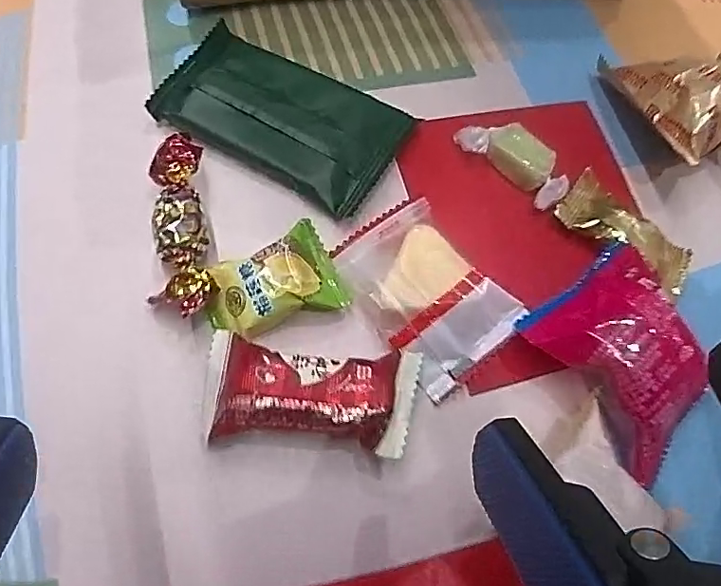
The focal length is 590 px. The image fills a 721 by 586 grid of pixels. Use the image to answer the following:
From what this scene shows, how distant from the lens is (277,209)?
204mm

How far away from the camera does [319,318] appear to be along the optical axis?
0.629ft

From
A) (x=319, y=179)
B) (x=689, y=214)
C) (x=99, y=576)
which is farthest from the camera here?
(x=689, y=214)

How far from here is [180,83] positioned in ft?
0.675

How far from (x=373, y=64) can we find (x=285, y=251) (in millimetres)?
101

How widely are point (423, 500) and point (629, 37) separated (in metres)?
0.243

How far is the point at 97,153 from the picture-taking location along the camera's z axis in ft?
0.669

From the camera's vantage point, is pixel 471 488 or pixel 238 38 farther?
pixel 238 38

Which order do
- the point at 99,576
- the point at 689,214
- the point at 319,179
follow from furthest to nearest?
the point at 689,214 > the point at 319,179 > the point at 99,576

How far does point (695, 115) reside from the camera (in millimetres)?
204

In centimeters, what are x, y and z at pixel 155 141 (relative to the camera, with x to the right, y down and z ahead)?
(-7.8, -5.8, 20.8)

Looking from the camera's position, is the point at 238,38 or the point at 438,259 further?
the point at 238,38

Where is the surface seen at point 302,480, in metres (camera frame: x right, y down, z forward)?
(-0.017, 0.058, 0.174)

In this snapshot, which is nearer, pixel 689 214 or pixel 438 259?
pixel 438 259

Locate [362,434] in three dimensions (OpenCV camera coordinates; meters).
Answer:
(0.001, 0.042, 0.170)

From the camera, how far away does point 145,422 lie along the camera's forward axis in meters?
0.174

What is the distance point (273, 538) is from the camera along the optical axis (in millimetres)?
167

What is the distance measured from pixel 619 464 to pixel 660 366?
3.4 centimetres

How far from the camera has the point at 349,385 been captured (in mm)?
167

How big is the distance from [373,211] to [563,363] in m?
0.087

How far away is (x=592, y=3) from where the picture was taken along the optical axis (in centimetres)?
26.4

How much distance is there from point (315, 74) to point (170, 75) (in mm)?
56
